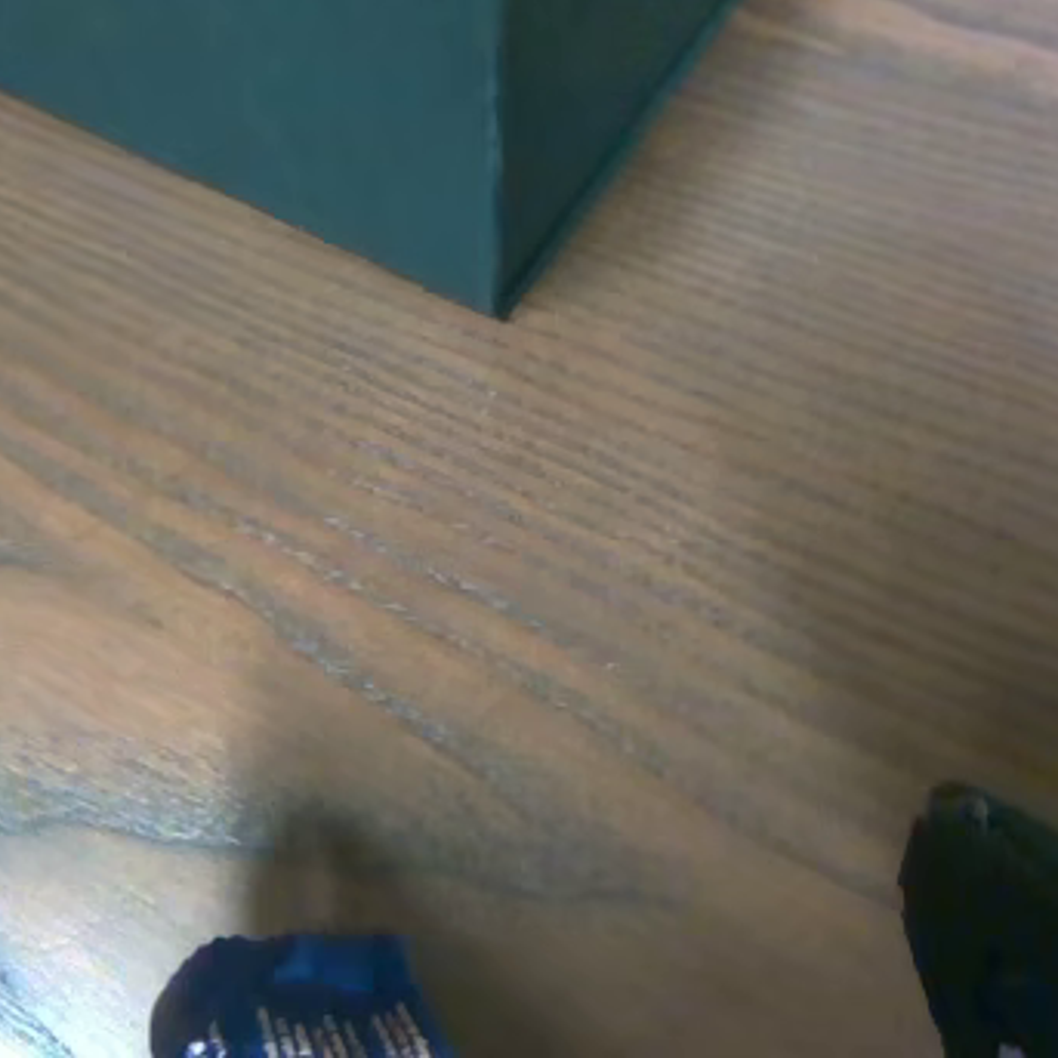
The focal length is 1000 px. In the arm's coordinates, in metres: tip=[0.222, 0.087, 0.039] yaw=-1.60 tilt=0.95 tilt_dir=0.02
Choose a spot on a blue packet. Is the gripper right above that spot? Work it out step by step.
Blue packet: at (303, 994)
Going straight down, the gripper lands at: (438, 929)
Gap right in the image ≈ -0.016 m
Gap up in the image ≈ -0.009 m
Image right, in the arm's axes = (cos(yaw), sin(yaw)) = (cos(-1.60), sin(-1.60)) = (-0.029, -1.000)
Image up, in the arm's axes = (-sin(yaw), cos(yaw)) = (1.000, -0.029)
Move = gap right * image right + gap up * image up = -0.016 * (-0.029, -1.000) + (-0.009) * (1.000, -0.029) = (-0.009, 0.016) m
Target = tip + move = (0.222, 0.087) + (-0.009, 0.016) = (0.213, 0.103) m
Length of the move = sqrt((-0.009)^2 + 0.016^2) = 0.018 m
Lined up (within 0.02 m)? 0.018 < 0.02, so yes
